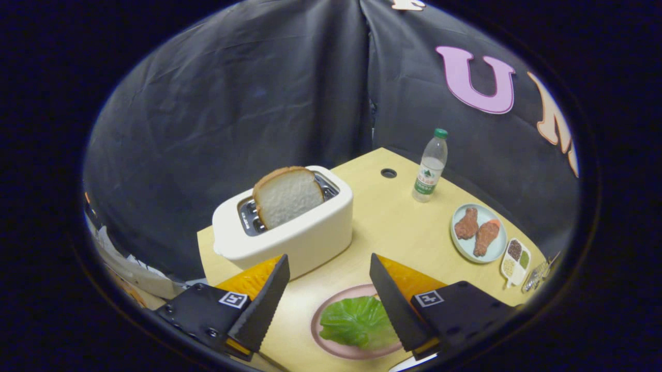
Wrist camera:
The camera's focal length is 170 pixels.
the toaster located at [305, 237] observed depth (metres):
0.21
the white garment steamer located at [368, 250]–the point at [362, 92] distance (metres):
not in this picture
